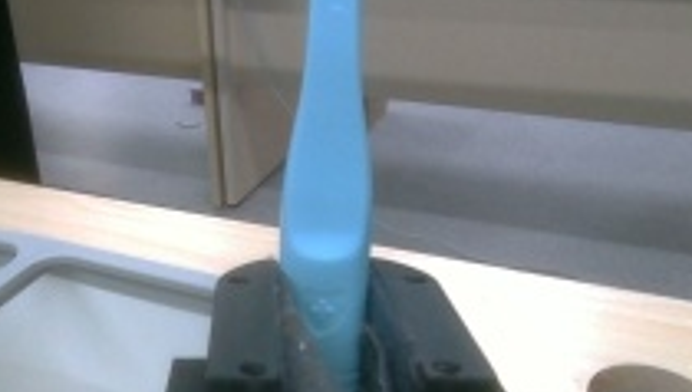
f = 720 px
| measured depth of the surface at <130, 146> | 2.34 metres |
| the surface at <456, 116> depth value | 2.56 metres |
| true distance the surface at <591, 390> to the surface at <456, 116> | 2.29 metres |
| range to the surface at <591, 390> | 0.30 metres |
